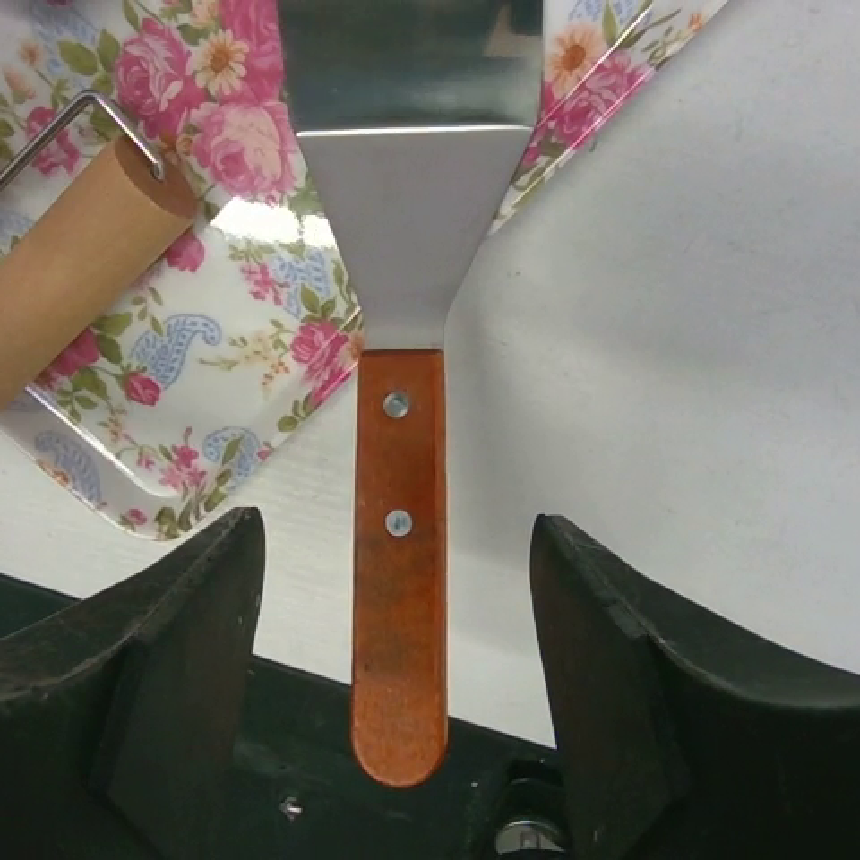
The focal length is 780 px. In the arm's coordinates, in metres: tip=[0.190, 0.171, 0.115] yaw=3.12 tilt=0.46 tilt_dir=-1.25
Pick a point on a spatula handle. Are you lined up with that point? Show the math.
Spatula handle: at (402, 386)
Where the gripper would land: (436, 398)
Offset right in the picture ≈ -0.010 m
Offset up in the picture ≈ 0.002 m
Picture right, in the arm's axes = (cos(yaw), sin(yaw)) = (cos(3.12), sin(3.12)) = (-1.000, 0.022)
Picture up, in the arm's axes = (-sin(yaw), cos(yaw)) = (-0.022, -1.000)
Move = offset right * picture right + offset up * picture up = -0.010 * (-1.000, 0.022) + 0.002 * (-0.022, -1.000) = (0.010, -0.002) m
Target = tip + move = (0.190, 0.171) + (0.010, -0.002) = (0.200, 0.169) m
Length of the move = sqrt(0.010^2 + (-0.002)^2) = 0.010 m
Lined up (within 0.02 m)? 0.010 < 0.02, so yes
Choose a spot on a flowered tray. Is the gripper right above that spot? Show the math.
Flowered tray: at (165, 404)
Where the gripper would land: (436, 398)
Offset right in the picture ≈ -0.101 m
Offset up in the picture ≈ -0.028 m
Picture right, in the arm's axes = (cos(yaw), sin(yaw)) = (cos(3.12), sin(3.12)) = (-1.000, 0.022)
Picture up, in the arm's axes = (-sin(yaw), cos(yaw)) = (-0.022, -1.000)
Move = offset right * picture right + offset up * picture up = -0.101 * (-1.000, 0.022) + (-0.028) * (-0.022, -1.000) = (0.102, 0.026) m
Target = tip + move = (0.190, 0.171) + (0.102, 0.026) = (0.292, 0.197) m
Length of the move = sqrt(0.102^2 + 0.026^2) = 0.105 m
Lined up (within 0.02 m)? 0.105 >= 0.02, so no
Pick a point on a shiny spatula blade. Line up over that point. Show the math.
Shiny spatula blade: at (412, 70)
Where the gripper would land: (436, 398)
Offset right in the picture ≈ -0.014 m
Offset up in the picture ≈ 0.079 m
Picture right, in the arm's axes = (cos(yaw), sin(yaw)) = (cos(3.12), sin(3.12)) = (-1.000, 0.022)
Picture up, in the arm's axes = (-sin(yaw), cos(yaw)) = (-0.022, -1.000)
Move = offset right * picture right + offset up * picture up = -0.014 * (-1.000, 0.022) + 0.079 * (-0.022, -1.000) = (0.012, -0.079) m
Target = tip + move = (0.190, 0.171) + (0.012, -0.079) = (0.202, 0.092) m
Length of the move = sqrt(0.012^2 + (-0.079)^2) = 0.080 m
Lined up already (within 0.02 m)? 0.080 >= 0.02, so no
